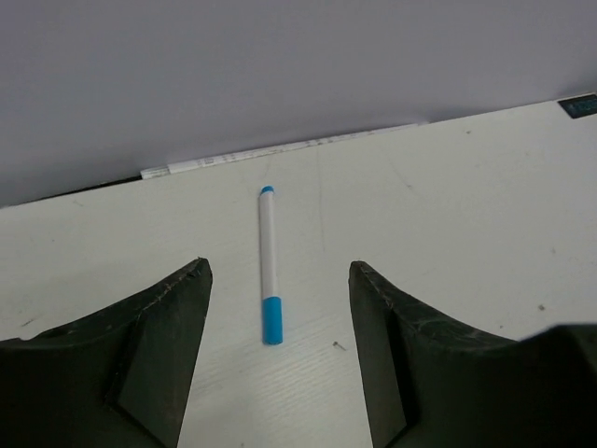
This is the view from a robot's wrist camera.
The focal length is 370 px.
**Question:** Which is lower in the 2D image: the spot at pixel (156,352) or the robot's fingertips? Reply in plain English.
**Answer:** The spot at pixel (156,352) is lower in the 2D image.

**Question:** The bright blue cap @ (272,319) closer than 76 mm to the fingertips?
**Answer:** Nope

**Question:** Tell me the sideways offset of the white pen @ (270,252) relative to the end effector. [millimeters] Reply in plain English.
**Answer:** The left-right offset of the white pen @ (270,252) with respect to the end effector is 11 mm to the left.

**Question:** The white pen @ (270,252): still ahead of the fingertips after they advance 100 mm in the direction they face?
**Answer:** Nope

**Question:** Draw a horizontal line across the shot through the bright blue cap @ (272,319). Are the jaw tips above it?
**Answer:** Yep.

